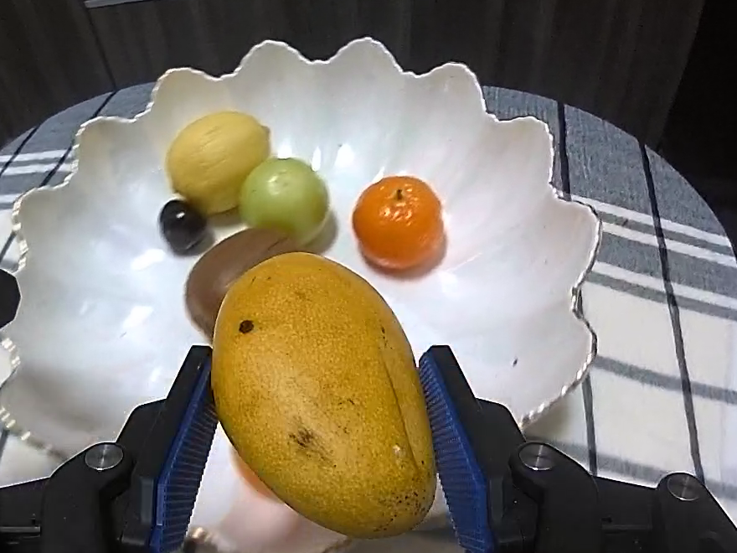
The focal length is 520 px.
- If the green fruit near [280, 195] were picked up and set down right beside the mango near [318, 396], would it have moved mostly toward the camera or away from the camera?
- toward the camera
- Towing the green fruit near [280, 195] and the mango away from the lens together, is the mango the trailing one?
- yes
